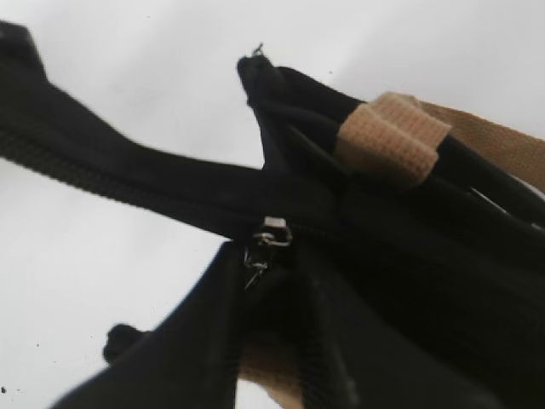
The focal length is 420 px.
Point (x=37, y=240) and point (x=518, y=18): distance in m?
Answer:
~0.378 m
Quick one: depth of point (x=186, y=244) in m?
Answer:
~0.302 m
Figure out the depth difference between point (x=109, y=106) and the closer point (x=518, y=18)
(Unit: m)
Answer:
~0.052 m
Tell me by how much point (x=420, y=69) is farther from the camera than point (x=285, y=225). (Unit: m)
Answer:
~0.173 m
